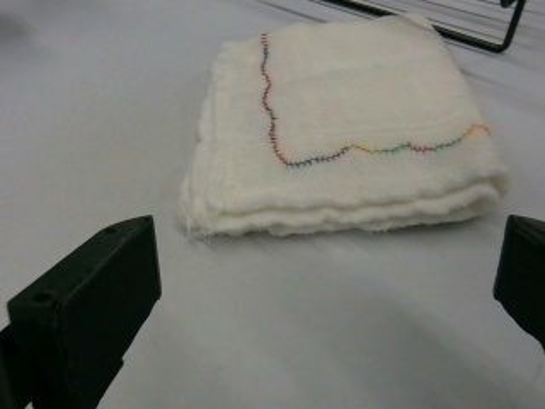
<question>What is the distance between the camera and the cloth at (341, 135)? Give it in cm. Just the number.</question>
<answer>16.9</answer>
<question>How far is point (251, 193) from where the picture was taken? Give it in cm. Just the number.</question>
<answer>16.1</answer>
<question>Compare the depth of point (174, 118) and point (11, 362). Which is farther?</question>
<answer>point (174, 118)</answer>
